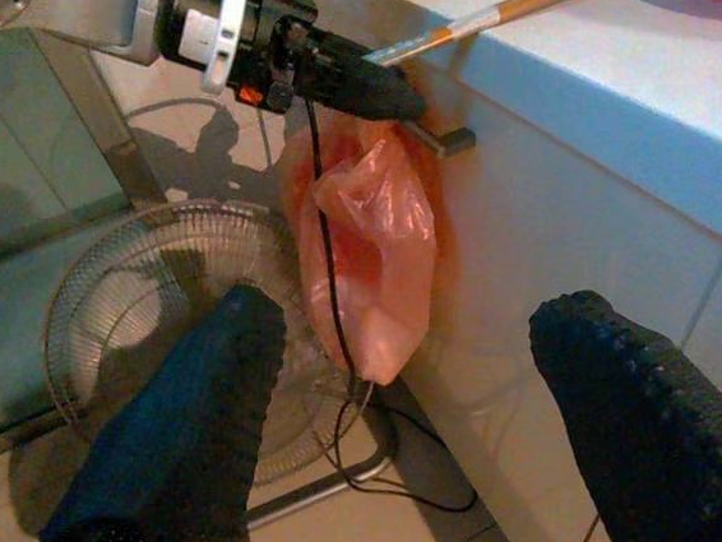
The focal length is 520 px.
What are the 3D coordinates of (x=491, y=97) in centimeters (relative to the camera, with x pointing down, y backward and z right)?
(-9.9, -28.8, 7.4)

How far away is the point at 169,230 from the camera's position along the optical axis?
73.3 centimetres

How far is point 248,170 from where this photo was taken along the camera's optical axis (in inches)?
31.61

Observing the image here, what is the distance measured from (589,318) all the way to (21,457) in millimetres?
1264

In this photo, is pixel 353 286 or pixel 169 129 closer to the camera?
pixel 353 286

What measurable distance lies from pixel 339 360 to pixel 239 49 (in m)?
0.391

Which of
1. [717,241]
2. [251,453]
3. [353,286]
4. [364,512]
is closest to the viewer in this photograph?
[251,453]

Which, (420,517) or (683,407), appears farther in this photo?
(420,517)

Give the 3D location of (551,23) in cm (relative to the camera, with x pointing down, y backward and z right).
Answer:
(-13.5, -27.4, 10.3)

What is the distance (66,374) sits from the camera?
2.334 ft

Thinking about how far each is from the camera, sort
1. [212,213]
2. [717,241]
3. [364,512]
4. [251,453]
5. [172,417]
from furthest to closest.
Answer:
[364,512]
[212,213]
[717,241]
[251,453]
[172,417]

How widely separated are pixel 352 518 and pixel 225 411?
836mm

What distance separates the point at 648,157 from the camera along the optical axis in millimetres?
205

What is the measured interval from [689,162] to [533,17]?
14.2 centimetres

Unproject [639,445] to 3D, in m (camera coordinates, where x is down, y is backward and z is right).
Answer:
(0.024, -0.070, 0.039)

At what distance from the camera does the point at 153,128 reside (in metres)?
0.720

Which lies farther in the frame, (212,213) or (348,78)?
(212,213)

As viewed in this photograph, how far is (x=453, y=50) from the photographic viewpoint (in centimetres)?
30.4

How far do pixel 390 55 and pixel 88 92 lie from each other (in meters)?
0.597

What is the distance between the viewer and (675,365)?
7.1cm

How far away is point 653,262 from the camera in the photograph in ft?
0.778

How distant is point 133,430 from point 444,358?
57.0cm

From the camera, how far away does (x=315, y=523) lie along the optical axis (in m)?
0.824
